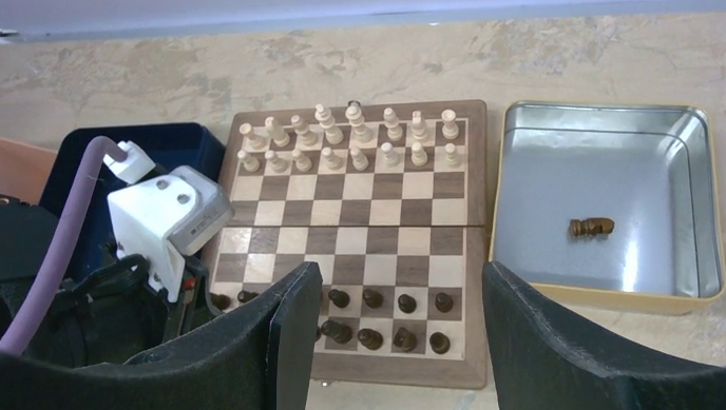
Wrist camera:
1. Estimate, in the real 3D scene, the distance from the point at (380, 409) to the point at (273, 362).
About 0.344m.
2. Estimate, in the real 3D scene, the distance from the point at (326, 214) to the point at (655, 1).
About 0.450m.
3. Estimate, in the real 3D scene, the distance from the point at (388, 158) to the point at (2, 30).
About 0.702m.
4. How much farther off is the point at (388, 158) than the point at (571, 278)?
The point at (388, 158) sits 0.061m further back.
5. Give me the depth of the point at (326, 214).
Maybe 0.467m.
